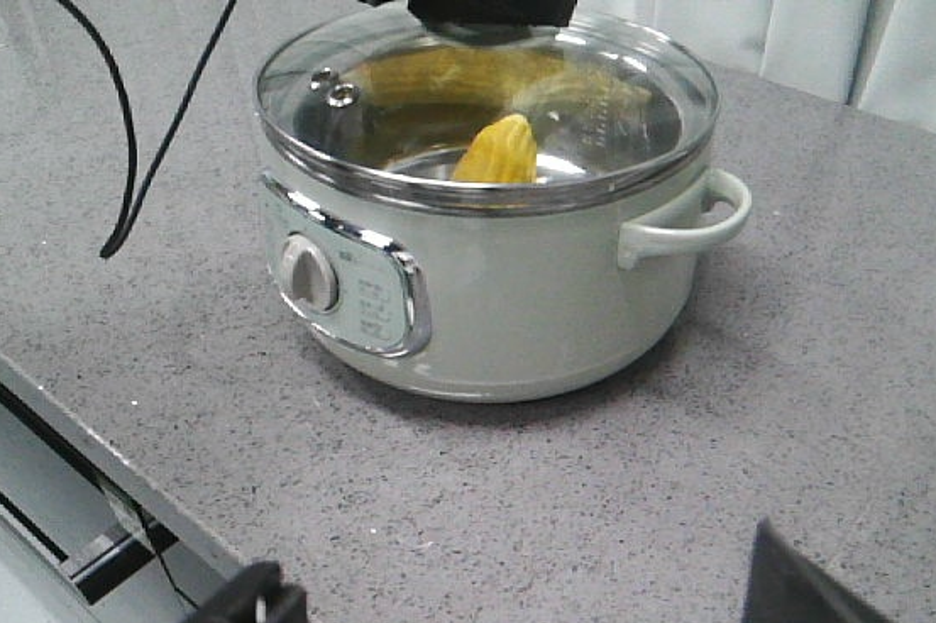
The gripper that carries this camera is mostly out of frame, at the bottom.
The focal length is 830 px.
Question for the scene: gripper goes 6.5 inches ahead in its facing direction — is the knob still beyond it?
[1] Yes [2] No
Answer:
[1]
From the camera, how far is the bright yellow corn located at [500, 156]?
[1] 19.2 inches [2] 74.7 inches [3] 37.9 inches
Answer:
[1]
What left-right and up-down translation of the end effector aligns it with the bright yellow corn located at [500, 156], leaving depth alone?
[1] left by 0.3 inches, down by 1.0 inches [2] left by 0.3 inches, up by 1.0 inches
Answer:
[2]
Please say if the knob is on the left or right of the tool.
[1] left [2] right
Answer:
[1]
